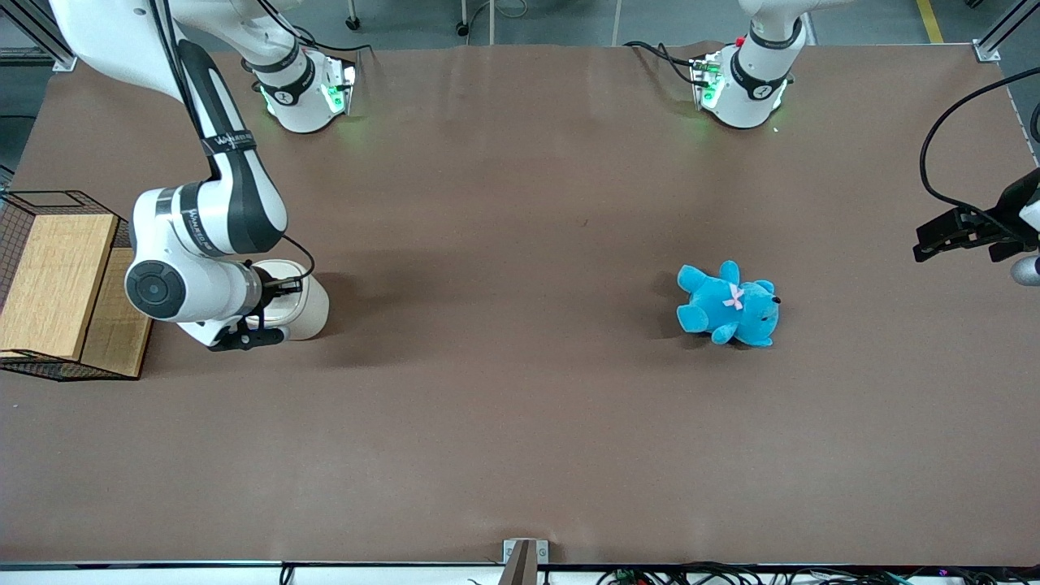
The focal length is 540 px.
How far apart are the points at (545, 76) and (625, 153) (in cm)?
29.1
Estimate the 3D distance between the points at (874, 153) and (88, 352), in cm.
177.6
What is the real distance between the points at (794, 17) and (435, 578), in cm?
120.5
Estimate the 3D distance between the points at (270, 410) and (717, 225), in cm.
101.4
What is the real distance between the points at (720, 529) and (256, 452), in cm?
88.5
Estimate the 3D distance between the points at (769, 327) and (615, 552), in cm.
50.7
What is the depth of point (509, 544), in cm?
96.4
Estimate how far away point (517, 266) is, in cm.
116.6
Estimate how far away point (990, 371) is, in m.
1.058
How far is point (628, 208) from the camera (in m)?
1.206
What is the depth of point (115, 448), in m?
1.042
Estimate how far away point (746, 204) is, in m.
1.206
